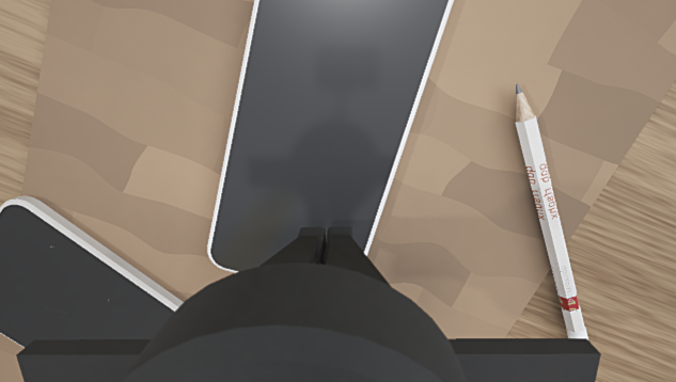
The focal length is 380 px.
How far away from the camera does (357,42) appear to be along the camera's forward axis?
0.152 m

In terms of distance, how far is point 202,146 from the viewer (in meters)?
0.175

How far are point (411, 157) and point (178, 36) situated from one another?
0.113 meters

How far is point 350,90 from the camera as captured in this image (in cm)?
15.8

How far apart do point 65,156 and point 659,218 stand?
284 millimetres

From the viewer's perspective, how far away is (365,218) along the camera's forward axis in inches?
6.86

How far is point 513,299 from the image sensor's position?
0.638 feet

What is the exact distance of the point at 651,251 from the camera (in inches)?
7.39

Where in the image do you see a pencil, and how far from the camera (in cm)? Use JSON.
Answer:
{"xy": [548, 215], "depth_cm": 17.2}

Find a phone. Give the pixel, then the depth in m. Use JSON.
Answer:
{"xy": [326, 91], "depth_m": 0.158}

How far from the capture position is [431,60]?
0.154 m

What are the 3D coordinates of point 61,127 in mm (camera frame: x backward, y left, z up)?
(-174, 125, 29)

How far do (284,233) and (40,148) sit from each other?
0.120 meters

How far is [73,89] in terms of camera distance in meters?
0.168

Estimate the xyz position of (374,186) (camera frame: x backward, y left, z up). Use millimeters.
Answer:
(-170, -16, 2)
